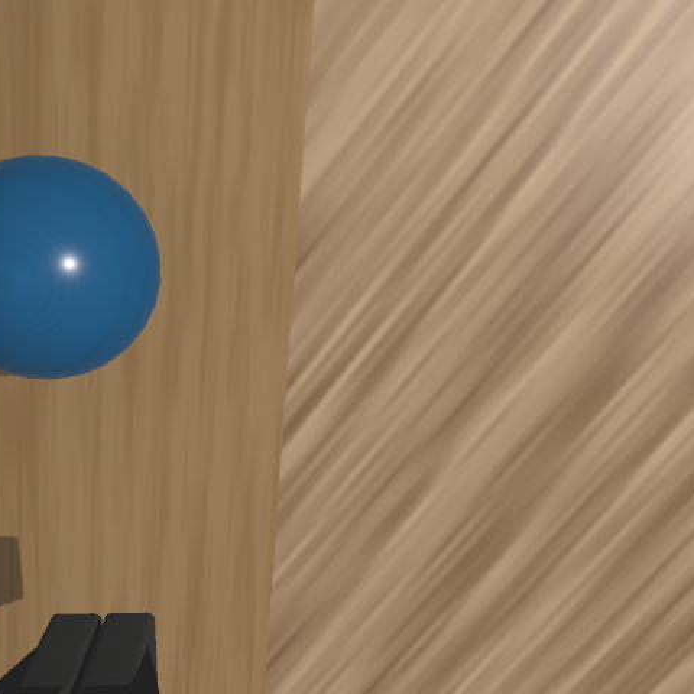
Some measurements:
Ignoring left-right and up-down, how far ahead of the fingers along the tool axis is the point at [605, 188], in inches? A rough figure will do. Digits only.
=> 2
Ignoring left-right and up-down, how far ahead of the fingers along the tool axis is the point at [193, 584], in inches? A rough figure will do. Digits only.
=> 2
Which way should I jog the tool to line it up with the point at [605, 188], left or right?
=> right
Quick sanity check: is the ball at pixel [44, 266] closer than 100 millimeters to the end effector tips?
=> Yes.
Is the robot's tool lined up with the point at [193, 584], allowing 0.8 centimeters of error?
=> No.
